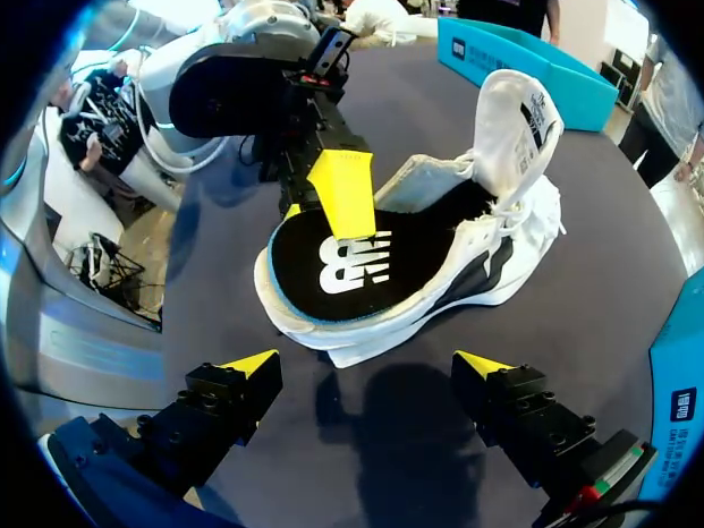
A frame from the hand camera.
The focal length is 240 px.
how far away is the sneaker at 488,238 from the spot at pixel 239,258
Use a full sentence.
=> The spot at pixel 239,258 and the sneaker at 488,238 are 10.3 inches apart.
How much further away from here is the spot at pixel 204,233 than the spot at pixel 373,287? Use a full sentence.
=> In this image, the spot at pixel 204,233 is behind the spot at pixel 373,287 by roughly 7.2 inches.
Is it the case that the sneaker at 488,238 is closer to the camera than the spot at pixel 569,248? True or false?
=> True.
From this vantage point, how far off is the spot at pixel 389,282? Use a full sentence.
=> The estimated depth of the spot at pixel 389,282 from the camera is 4.9 inches.
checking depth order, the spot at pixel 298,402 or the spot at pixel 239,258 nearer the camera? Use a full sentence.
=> Weighing the spot at pixel 298,402 against the spot at pixel 239,258 for camera distance, the nearer is the spot at pixel 298,402.
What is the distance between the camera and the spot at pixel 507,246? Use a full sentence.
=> The estimated depth of the spot at pixel 507,246 from the camera is 5.8 inches.
